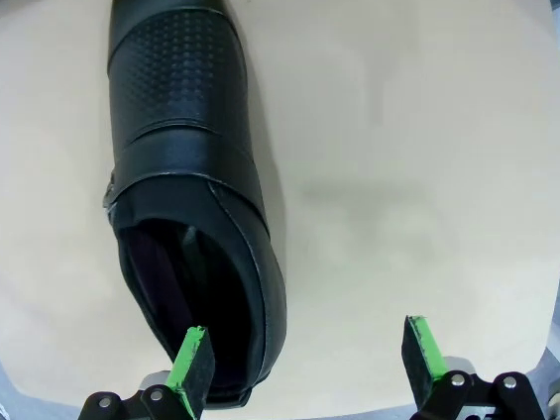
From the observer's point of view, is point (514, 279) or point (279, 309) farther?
point (514, 279)

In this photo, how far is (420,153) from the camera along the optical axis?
21.9 centimetres

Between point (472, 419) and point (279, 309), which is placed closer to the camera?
point (472, 419)

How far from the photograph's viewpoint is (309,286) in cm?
25.0

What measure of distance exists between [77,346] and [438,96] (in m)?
0.37

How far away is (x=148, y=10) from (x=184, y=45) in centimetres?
3.8

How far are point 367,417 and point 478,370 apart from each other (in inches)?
56.14

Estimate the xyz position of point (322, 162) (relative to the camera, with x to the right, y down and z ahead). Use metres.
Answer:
(0.027, -0.030, 0.226)

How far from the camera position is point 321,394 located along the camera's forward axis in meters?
0.28

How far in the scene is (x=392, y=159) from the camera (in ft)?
0.73

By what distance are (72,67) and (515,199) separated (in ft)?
1.10

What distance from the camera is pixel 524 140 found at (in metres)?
0.21

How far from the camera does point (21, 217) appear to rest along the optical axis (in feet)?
0.84

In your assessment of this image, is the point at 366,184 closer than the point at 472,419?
No

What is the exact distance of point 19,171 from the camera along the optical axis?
0.25 metres

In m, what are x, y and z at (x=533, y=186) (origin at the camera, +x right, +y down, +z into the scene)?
(0.186, -0.018, 0.217)

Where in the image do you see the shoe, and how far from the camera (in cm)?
(190,119), 14.9 cm

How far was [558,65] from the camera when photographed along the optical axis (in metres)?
0.19
